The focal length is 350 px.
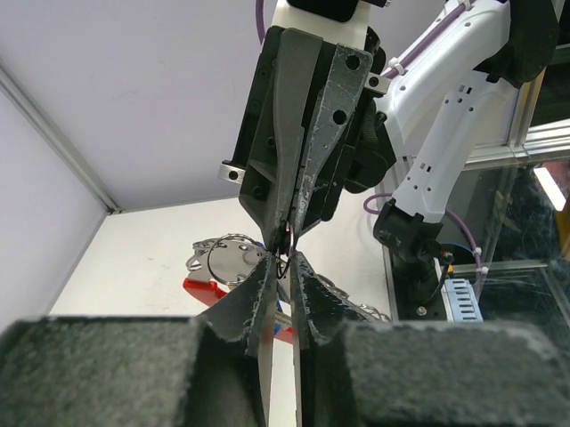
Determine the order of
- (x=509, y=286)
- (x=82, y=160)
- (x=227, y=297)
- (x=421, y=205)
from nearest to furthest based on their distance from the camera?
1. (x=227, y=297)
2. (x=421, y=205)
3. (x=509, y=286)
4. (x=82, y=160)

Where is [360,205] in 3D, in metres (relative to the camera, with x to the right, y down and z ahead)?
(0.154, -0.023, 0.720)

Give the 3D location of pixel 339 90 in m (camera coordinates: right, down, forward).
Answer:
(0.029, -0.067, 0.184)

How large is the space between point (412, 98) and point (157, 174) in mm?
712

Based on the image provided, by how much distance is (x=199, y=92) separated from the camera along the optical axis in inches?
27.66

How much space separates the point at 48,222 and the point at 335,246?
661 mm

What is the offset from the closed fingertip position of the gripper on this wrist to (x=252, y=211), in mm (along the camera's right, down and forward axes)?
(-19, -21, 47)

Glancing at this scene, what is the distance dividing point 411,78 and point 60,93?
744 millimetres

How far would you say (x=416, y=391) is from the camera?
0.030m

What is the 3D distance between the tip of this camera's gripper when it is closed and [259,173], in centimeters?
7.4

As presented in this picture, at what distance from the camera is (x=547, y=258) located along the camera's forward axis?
0.546m

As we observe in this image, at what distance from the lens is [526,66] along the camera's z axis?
38.0 centimetres

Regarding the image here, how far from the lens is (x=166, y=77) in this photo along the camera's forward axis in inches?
26.99

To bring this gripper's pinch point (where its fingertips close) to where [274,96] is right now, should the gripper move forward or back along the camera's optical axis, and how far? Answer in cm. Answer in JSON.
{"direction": "forward", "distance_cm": 3.1}

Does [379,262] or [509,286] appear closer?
[509,286]

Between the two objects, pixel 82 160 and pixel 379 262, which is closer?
pixel 379 262

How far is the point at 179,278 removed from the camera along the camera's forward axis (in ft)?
2.335

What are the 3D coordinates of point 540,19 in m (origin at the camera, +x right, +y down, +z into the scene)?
(0.254, -0.197, 0.344)

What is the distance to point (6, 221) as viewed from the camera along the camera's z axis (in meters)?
0.712

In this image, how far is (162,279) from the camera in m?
0.722

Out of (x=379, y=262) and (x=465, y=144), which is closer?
(x=465, y=144)

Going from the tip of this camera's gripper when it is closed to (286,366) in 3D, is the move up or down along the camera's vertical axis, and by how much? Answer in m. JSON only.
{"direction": "down", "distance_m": 0.210}

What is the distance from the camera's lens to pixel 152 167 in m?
0.872

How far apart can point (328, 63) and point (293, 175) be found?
0.240 ft

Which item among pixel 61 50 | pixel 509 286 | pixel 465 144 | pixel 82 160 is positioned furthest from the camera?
pixel 82 160

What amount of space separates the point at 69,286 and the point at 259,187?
0.767 meters

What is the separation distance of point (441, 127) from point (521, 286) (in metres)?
0.283
